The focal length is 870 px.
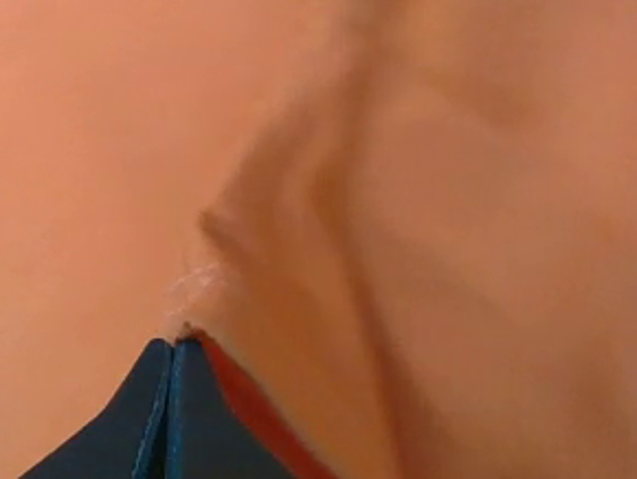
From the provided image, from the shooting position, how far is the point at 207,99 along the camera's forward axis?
0.653 feet

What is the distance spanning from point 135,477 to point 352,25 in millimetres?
125

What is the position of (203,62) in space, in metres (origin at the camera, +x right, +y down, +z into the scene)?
(-0.027, -0.041, 0.199)

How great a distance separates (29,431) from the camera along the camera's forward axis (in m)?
0.223

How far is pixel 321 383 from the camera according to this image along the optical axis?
0.619ft

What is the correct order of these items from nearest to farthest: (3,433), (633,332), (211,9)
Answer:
(633,332), (211,9), (3,433)

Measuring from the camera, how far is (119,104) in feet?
0.677

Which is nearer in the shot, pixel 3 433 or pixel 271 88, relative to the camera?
pixel 271 88

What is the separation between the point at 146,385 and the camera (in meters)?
0.120

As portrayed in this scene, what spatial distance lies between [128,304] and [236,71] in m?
0.062

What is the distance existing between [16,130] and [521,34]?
0.124m

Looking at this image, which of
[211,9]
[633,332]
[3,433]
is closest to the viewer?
[633,332]

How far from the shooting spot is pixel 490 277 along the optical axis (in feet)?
0.601

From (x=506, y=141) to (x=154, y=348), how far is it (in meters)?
0.084

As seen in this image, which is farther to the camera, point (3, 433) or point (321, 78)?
point (3, 433)

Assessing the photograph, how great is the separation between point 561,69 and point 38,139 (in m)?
0.124

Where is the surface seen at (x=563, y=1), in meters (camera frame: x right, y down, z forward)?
(0.047, -0.046, 0.175)

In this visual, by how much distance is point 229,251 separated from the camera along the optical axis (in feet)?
0.646

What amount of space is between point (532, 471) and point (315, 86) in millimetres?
92

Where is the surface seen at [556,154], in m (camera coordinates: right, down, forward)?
(0.046, -0.017, 0.177)

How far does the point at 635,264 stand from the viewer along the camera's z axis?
6.86 inches

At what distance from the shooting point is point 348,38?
18.8cm
